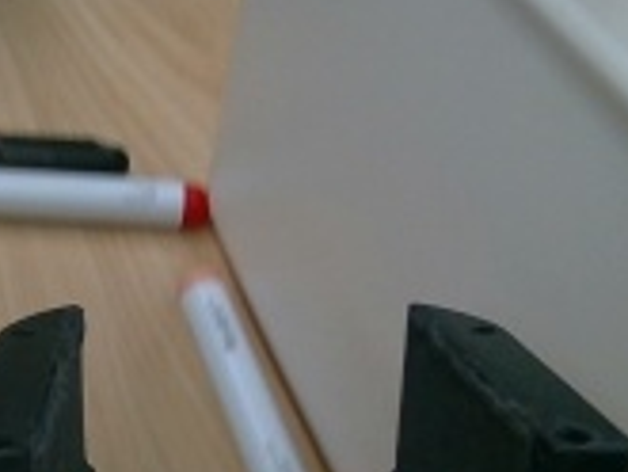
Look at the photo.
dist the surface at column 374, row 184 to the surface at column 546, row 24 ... 5.8 cm
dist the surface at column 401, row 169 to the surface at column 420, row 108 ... 1.4 cm
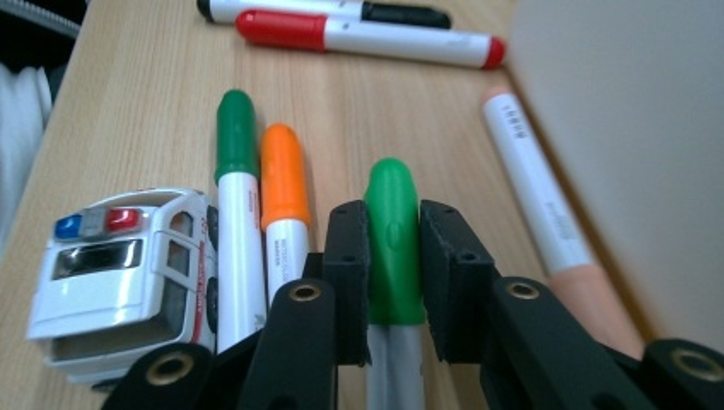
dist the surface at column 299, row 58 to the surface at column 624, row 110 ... 14.5 cm
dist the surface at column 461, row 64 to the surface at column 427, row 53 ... 1.8 cm
